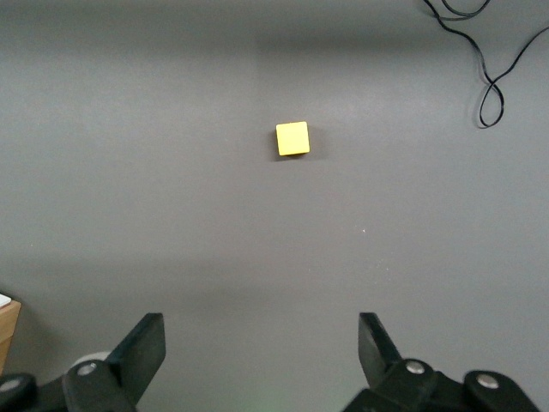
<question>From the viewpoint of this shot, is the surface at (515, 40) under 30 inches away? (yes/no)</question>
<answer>yes</answer>
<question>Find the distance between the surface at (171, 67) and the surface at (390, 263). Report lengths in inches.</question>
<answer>Best guess: 21.0 inches.</answer>
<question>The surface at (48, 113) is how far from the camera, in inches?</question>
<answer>That's 24.1 inches.</answer>
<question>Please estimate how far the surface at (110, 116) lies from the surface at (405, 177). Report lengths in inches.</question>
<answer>~21.6 inches</answer>
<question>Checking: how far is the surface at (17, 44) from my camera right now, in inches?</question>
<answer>23.5 inches or so.</answer>
